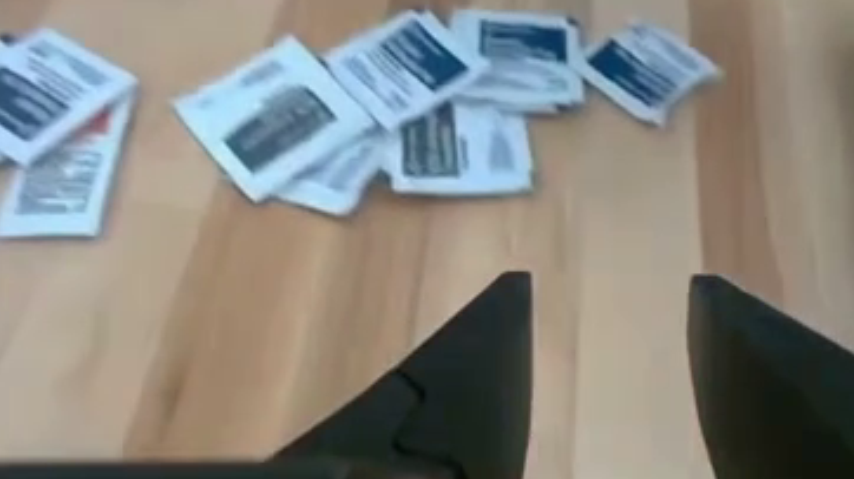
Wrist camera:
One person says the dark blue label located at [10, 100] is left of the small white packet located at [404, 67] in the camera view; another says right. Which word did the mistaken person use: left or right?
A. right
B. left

A.

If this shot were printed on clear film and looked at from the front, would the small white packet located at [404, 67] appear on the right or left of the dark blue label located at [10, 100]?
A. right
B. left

A.

